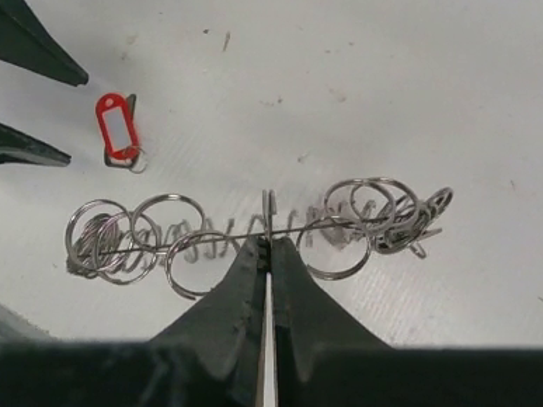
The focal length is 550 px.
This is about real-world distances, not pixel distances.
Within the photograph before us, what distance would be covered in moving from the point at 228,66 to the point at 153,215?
0.11 meters

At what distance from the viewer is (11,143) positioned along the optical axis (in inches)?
10.09

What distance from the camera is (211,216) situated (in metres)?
0.37

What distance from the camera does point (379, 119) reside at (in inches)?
14.37

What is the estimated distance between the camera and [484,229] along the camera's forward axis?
354 millimetres

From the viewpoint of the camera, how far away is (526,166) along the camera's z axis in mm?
356

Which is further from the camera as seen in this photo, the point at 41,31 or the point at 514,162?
the point at 514,162

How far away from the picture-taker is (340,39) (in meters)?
0.37

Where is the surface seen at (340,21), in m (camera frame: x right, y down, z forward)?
(0.048, -0.126, 0.373)

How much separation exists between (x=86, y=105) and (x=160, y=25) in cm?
7.7

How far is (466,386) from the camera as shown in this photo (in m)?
0.03

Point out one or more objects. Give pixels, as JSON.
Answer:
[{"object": "keyring", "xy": [201, 235]}]

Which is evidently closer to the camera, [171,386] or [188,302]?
[171,386]

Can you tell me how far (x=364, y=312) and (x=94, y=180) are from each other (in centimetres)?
20.1

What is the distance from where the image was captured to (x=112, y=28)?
38.3 cm

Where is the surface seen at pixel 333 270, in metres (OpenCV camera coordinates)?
(0.040, 0.043, 0.358)

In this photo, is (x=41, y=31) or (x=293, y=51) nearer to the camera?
(x=41, y=31)

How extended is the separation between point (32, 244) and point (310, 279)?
314 millimetres
